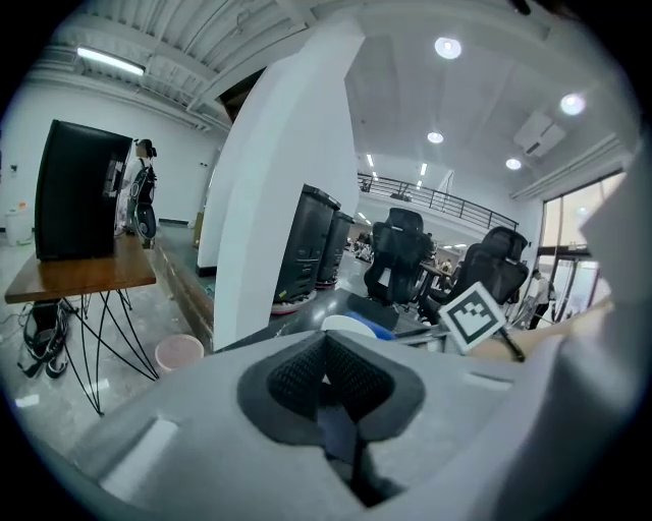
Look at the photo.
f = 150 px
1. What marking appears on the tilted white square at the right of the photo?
It bears a black-and-white blocky pattern resembling a fiducial marker.
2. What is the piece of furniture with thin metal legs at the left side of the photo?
It is a table with a brown wooden top.
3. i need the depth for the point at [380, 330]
0.249 meters
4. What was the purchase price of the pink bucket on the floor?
The photo cannot show its price.
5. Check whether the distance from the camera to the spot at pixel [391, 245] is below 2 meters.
yes
